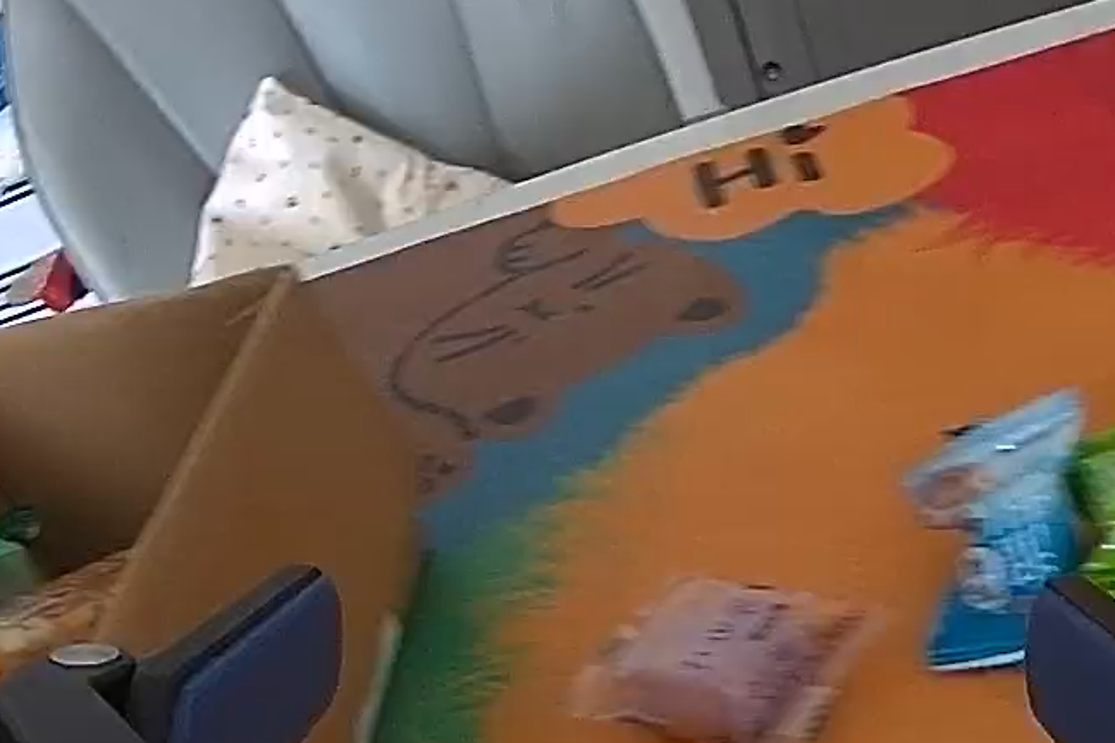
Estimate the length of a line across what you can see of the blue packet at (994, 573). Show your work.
True span ≈ 5.6 cm
Edges: (994, 420), (994, 666)
Apparent span = 666 - 420 = 246 px
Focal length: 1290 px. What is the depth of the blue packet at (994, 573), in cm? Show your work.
Depth = focal length * true span / apparent span = 1290 * 5.6 / 246 = 29.4 cm
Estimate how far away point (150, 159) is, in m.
0.848
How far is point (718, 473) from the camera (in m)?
0.365
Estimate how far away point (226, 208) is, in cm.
85.7
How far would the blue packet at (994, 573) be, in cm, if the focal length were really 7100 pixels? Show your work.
Depth = focal length * true span / apparent span = 7100 * 5.6 / 246 = 161.6 cm
